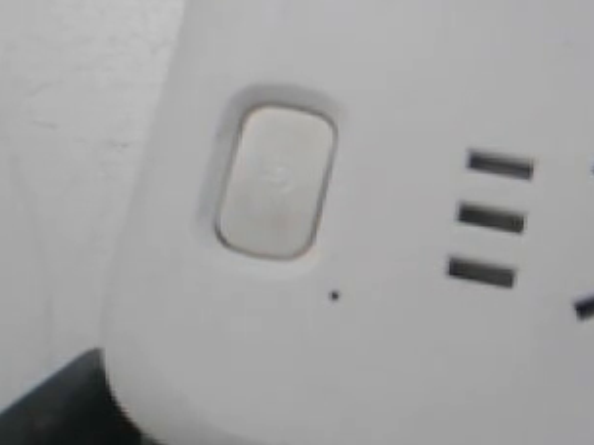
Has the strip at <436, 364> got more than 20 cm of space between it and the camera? No
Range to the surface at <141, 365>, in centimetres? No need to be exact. Around 10 cm
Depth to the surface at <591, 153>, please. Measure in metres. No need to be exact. Around 0.09 m
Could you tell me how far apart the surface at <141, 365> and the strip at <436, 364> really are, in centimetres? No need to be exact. Around 3 cm
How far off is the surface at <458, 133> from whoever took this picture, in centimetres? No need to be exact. Around 10 cm
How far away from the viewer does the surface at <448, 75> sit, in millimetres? Around 98 mm
